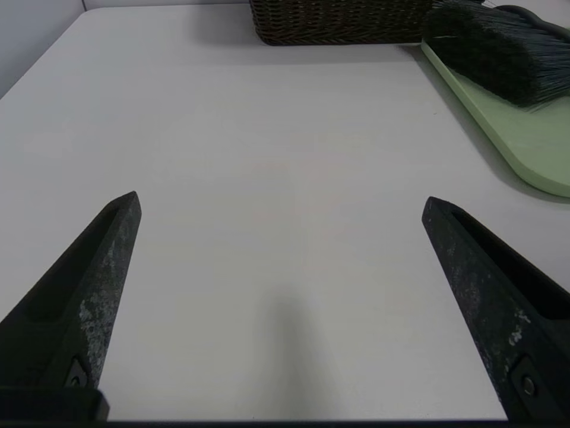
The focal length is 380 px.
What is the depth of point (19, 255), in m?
0.23
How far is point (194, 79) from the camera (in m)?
0.38
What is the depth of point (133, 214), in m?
0.12
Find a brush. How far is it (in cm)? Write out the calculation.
Position in the image: (511, 51)
Endpoints: (508, 100), (547, 22)
Span in the image = sqrt((547 - 508)^2 + (100 - 22)^2) = 87 px
Actual span: about 7.7 cm
Depth = focal length * actual span / span in the image = 380 * 7.7 / 87 = 33.6 cm
